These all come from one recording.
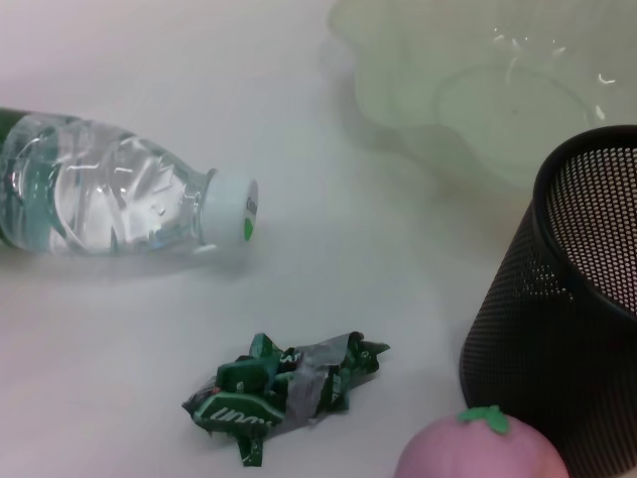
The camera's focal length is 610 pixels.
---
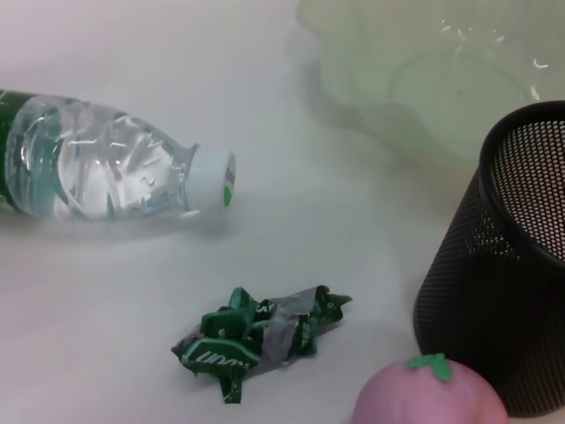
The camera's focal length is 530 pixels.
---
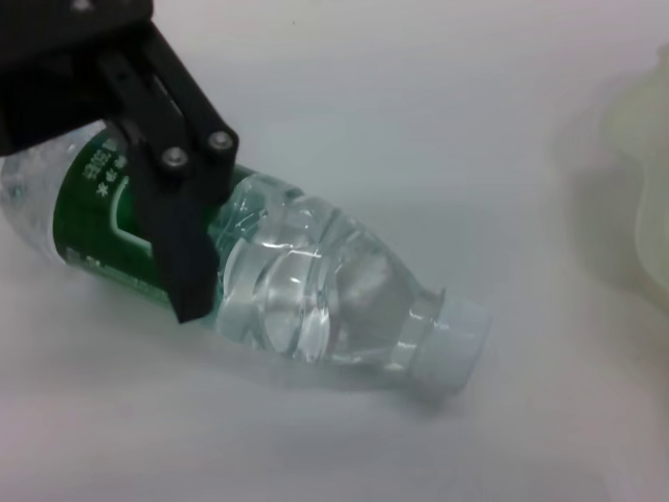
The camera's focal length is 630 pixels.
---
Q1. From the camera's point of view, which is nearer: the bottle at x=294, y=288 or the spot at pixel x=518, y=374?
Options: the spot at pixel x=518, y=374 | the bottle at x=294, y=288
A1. the bottle at x=294, y=288

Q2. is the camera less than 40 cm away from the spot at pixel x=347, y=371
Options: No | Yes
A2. Yes

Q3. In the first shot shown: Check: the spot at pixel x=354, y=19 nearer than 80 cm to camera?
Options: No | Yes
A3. Yes

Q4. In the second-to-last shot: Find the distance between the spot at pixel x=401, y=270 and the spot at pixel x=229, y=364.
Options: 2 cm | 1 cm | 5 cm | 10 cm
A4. 10 cm

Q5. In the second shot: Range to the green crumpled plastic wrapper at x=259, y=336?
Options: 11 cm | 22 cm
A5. 22 cm

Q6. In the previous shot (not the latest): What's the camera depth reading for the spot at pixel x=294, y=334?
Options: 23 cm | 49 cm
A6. 23 cm

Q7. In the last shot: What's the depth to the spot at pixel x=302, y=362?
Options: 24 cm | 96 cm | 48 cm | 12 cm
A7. 24 cm

